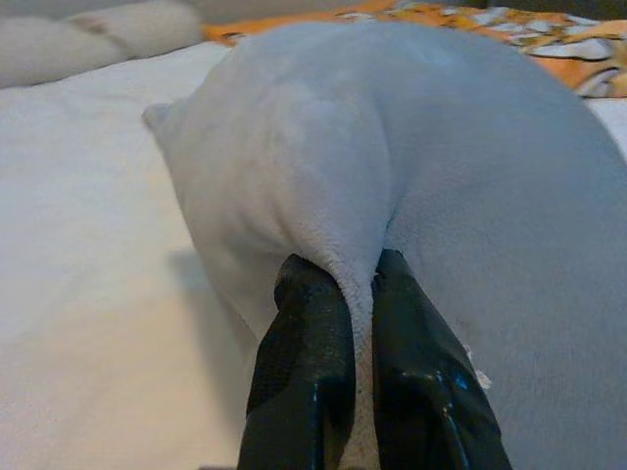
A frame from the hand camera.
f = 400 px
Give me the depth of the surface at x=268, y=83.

13.6 centimeters

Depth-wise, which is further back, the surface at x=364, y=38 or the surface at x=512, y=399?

the surface at x=364, y=38

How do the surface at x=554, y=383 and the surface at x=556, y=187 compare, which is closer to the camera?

the surface at x=554, y=383

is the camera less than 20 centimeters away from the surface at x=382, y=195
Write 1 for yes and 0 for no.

1

